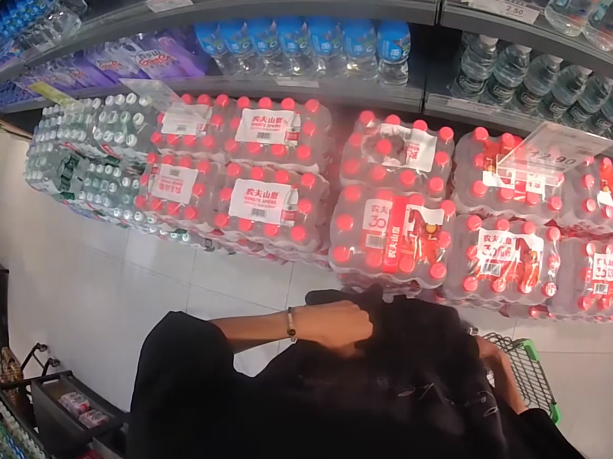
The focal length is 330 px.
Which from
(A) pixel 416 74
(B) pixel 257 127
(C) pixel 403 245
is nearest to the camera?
(C) pixel 403 245

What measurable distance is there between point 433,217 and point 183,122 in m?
0.650

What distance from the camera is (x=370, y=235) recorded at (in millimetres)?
584

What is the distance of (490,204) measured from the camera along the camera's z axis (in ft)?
1.914

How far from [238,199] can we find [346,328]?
1.276 ft

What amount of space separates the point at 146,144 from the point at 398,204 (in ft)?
2.349

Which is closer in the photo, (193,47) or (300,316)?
(300,316)

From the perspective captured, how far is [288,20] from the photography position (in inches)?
20.33

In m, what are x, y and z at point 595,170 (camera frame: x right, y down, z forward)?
(0.646, -0.134, 0.511)

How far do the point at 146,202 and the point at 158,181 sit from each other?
2.40 inches

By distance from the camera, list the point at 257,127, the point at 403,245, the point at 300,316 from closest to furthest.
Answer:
the point at 300,316, the point at 403,245, the point at 257,127

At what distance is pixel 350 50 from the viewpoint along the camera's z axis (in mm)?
535

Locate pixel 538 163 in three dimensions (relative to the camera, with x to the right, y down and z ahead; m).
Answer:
(0.475, -0.137, 0.538)

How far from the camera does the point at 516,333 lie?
1.317m

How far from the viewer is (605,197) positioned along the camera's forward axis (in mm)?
486

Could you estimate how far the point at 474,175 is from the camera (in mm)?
584

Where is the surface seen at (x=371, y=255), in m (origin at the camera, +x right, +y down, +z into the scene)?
(0.117, 0.047, 0.583)

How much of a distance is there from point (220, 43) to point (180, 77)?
0.212 m

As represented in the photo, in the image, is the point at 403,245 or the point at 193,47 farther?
the point at 193,47

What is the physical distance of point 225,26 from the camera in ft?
1.820

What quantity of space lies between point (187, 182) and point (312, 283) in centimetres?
103.1

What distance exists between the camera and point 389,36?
481 millimetres
